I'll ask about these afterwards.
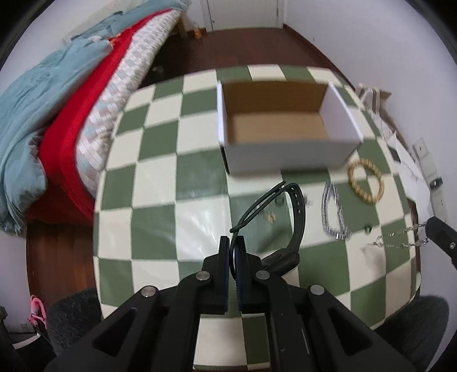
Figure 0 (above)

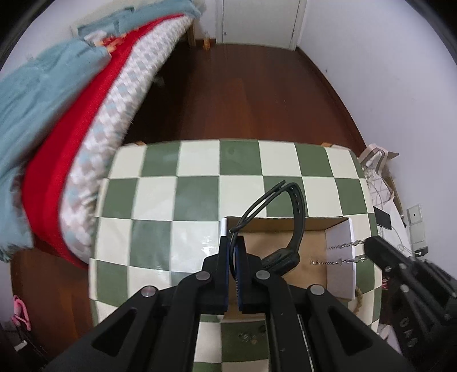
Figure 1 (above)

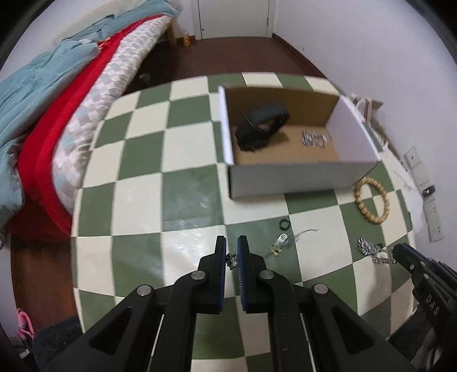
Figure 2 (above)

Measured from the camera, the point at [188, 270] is eighteen centimetres away.
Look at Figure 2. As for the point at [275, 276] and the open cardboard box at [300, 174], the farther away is the open cardboard box at [300, 174].
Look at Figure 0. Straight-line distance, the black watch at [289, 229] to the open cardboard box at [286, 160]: nine centimetres.
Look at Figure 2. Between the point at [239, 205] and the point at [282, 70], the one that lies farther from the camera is the point at [282, 70].
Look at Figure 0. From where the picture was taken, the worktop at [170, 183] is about twenty-five centimetres away.
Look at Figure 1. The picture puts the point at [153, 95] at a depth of one hundred four centimetres.
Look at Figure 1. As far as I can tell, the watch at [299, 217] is twelve centimetres from the camera.
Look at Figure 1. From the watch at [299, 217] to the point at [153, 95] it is one hundred thirty-three centimetres.
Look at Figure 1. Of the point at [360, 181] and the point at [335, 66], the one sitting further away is the point at [335, 66].
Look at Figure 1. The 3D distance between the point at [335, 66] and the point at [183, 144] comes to one hundred forty-eight centimetres.
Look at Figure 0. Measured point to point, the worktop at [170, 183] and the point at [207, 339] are twenty-three centimetres apart.
